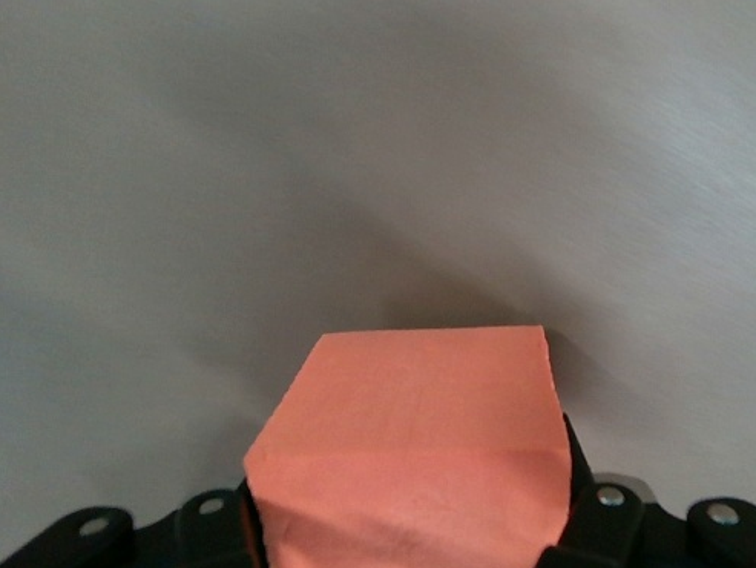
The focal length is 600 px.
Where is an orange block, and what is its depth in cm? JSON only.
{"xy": [408, 465], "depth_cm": 10.9}
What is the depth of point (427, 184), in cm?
16.6
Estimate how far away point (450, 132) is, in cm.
16.2
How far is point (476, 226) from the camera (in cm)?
16.7
